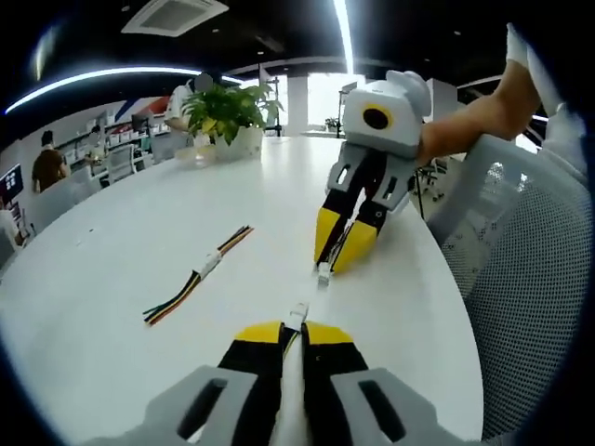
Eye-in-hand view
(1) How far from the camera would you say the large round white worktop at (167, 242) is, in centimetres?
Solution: approx. 21.3 centimetres
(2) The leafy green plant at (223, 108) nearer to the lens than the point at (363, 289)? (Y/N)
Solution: N
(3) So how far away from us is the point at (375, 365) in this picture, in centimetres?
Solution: approx. 9.3 centimetres
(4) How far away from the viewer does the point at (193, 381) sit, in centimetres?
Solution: approx. 4.4 centimetres
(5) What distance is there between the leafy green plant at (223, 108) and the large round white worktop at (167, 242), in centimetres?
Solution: approx. 55.4 centimetres
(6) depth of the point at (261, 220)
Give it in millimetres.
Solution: approx. 257 millimetres
